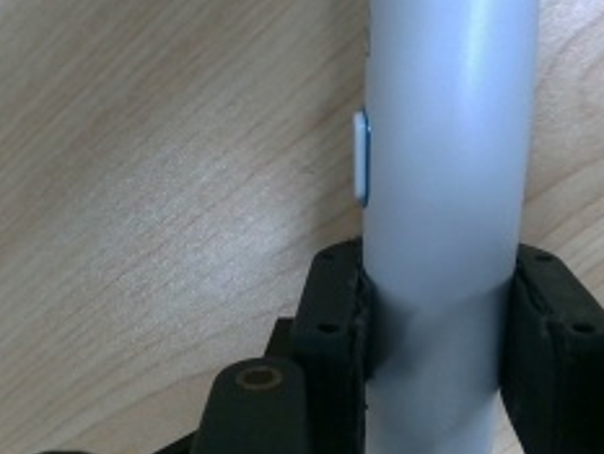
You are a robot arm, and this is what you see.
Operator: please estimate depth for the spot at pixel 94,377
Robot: The spot at pixel 94,377 lies at roughly 12.2cm from the camera.
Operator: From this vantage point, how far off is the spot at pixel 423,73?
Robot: The spot at pixel 423,73 sits 6.6cm from the camera.
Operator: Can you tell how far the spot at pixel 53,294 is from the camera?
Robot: The picture puts the spot at pixel 53,294 at a depth of 11.4cm.
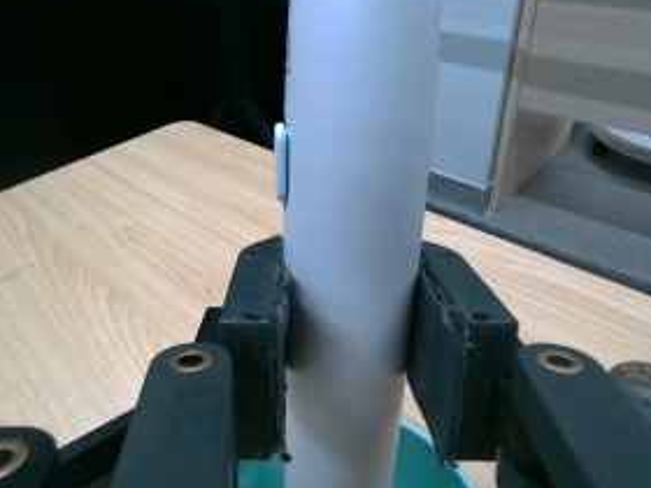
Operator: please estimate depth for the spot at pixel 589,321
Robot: The spot at pixel 589,321 lies at roughly 32.8cm from the camera.
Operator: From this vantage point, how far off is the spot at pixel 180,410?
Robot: The spot at pixel 180,410 sits 5.9cm from the camera.
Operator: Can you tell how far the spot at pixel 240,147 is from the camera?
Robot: The picture puts the spot at pixel 240,147 at a depth of 55.4cm.
